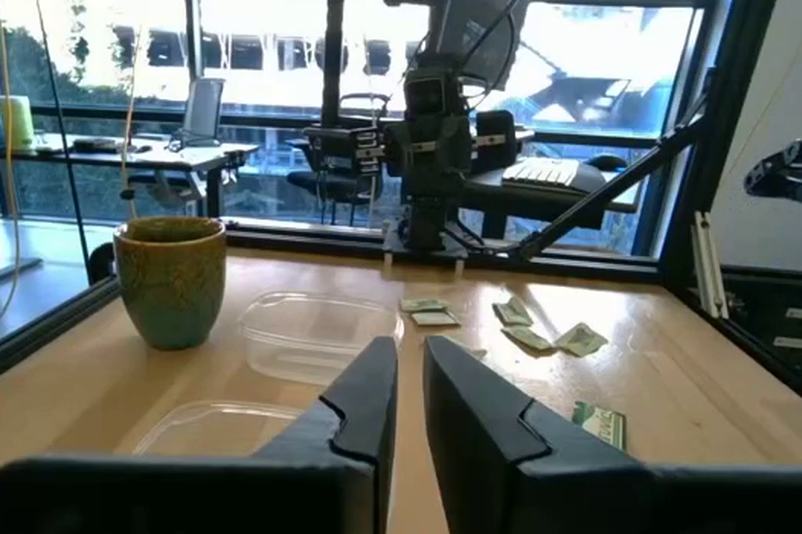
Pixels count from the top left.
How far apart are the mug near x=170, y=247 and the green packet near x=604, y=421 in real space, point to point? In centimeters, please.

approx. 39.1 cm

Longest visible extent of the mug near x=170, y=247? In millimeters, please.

approx. 132 mm

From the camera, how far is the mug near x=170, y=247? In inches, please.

approx. 16.7 in

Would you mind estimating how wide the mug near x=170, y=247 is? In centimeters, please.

approx. 9.3 cm

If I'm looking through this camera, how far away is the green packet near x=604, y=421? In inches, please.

approx. 15.7 in

